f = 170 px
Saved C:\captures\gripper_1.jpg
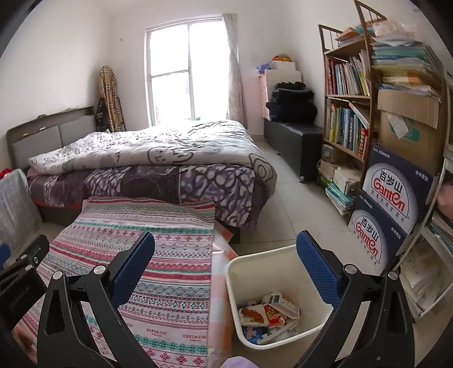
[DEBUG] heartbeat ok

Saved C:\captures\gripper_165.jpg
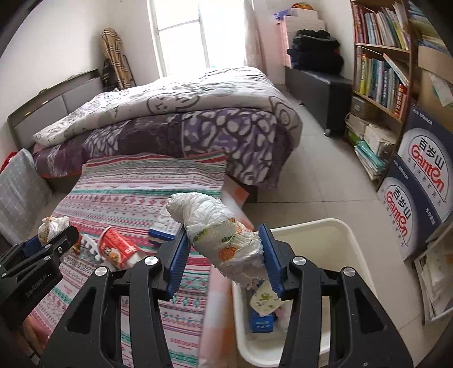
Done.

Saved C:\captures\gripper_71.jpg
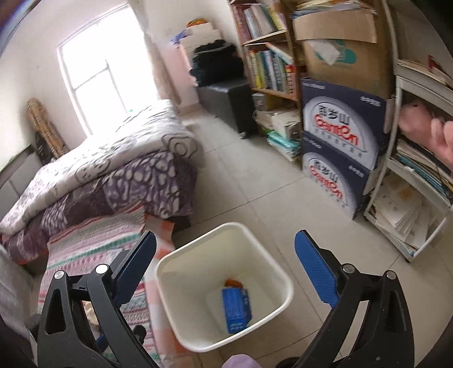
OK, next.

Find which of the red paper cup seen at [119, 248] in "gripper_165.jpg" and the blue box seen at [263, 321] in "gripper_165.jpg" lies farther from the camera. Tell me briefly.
The farther one is the blue box.
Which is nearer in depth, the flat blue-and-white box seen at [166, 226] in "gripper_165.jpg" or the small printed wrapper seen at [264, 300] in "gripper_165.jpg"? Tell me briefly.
Closer: the flat blue-and-white box
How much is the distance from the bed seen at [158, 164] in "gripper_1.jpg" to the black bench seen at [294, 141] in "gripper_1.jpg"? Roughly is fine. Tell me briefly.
Best guess: 101 centimeters.
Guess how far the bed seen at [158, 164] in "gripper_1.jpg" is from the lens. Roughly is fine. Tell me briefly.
70 centimeters from the camera.
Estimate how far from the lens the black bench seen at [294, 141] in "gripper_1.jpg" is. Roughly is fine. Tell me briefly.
That's 125 centimeters.
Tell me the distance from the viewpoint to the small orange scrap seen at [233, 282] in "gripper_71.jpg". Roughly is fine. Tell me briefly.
Estimated at 49 centimeters.
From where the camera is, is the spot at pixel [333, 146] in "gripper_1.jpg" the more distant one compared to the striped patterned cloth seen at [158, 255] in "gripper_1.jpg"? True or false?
true
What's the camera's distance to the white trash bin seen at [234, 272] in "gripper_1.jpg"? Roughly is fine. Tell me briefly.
The camera is 37 centimeters from the white trash bin seen at [234, 272] in "gripper_1.jpg".
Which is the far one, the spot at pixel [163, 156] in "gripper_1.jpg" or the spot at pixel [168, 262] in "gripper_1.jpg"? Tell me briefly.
The farther one is the spot at pixel [163, 156] in "gripper_1.jpg".
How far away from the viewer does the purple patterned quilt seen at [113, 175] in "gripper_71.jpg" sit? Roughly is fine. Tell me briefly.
That's 53 centimeters.
